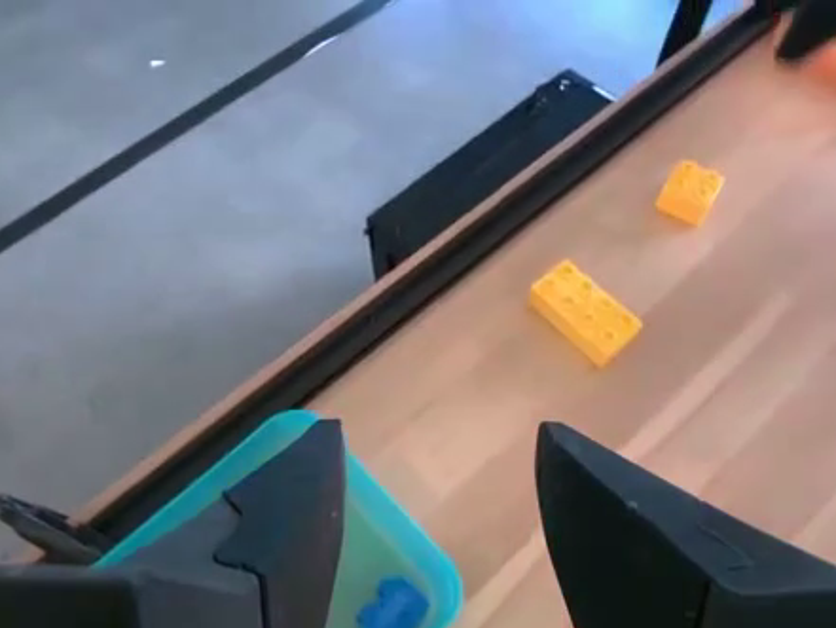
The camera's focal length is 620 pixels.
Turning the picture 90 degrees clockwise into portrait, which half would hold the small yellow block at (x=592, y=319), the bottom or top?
Bottom.

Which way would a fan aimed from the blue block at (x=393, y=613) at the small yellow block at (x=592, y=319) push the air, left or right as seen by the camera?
Right.

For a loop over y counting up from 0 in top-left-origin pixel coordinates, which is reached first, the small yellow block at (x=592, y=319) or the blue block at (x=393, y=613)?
The small yellow block.

